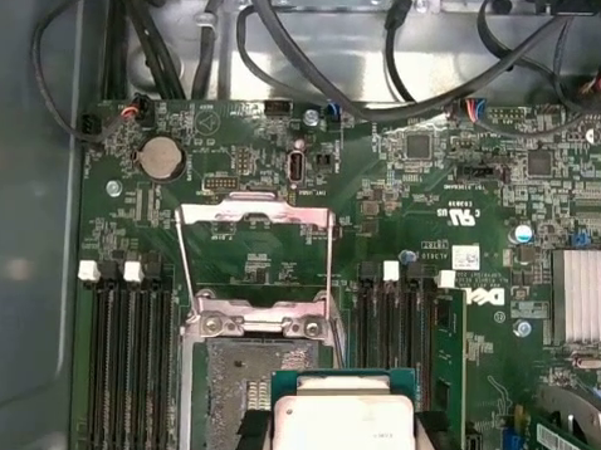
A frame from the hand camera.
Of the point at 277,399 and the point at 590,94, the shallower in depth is the point at 277,399.
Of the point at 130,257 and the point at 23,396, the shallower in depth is the point at 23,396.
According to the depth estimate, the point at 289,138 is 24.2cm from the camera.
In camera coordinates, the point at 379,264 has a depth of 22.1cm.
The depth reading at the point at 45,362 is 21.9cm.
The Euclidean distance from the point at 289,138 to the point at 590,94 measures 14.6cm.
